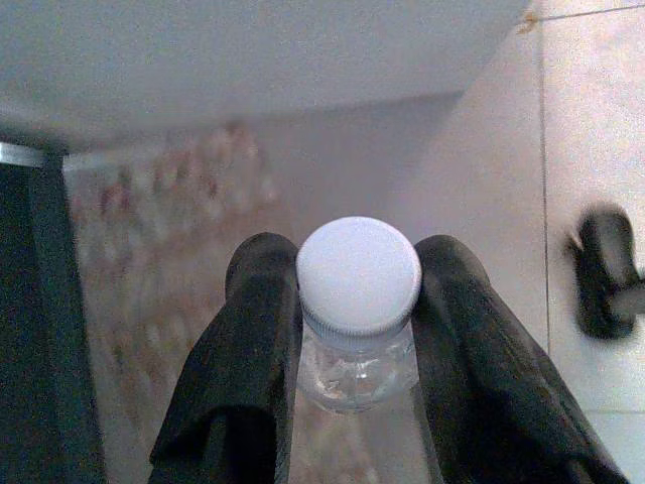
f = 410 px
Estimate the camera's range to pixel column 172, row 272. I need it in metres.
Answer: 0.687 m
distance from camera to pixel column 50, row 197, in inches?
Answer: 26.2 in
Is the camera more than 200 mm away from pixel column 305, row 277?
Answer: No
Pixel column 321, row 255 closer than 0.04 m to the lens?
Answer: No
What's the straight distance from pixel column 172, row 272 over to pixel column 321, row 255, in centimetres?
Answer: 65.3 cm
